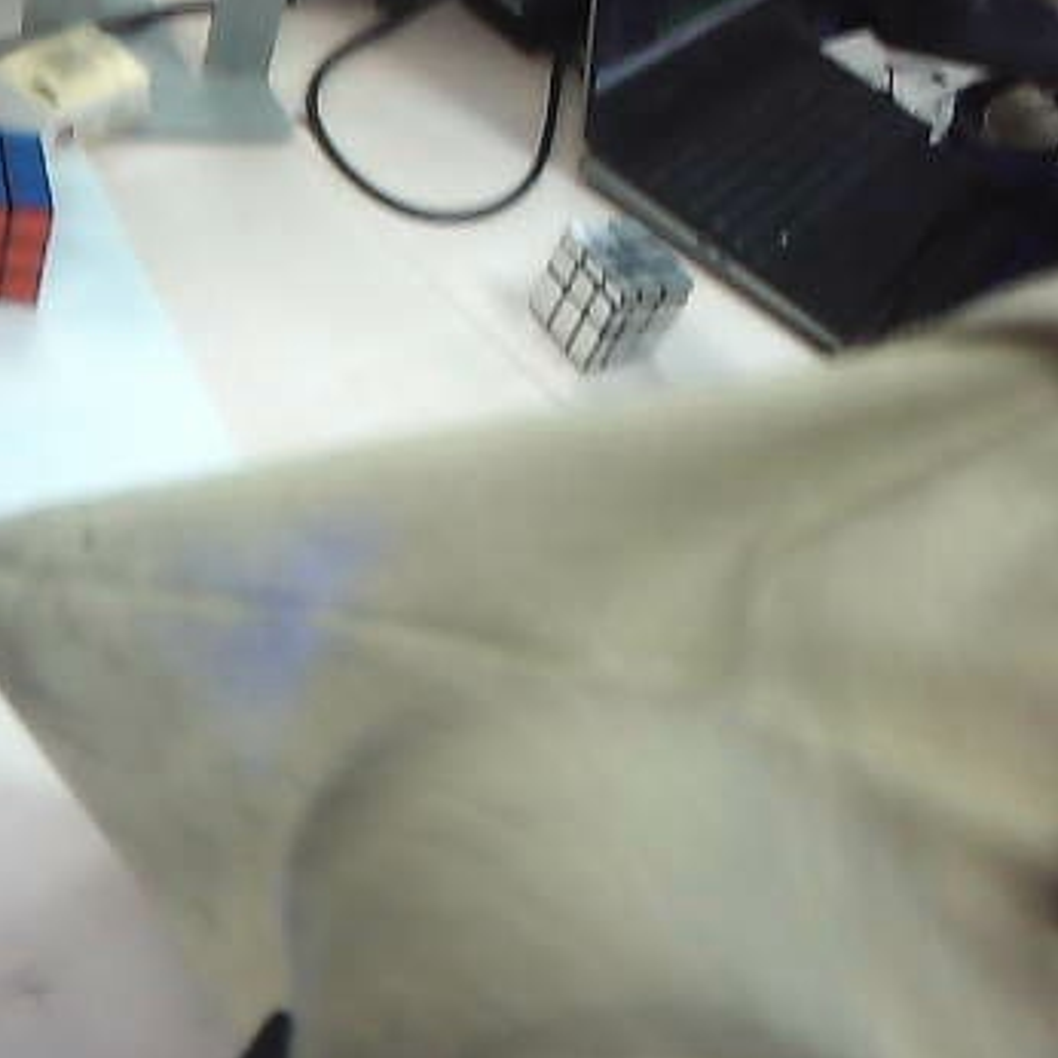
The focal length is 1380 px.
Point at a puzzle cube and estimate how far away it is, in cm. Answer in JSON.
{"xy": [616, 288], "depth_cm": 75.6}
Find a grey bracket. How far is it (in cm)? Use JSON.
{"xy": [233, 74], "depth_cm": 85.3}
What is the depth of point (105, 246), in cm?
71.2
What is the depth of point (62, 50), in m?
0.760
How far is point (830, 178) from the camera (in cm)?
101.2
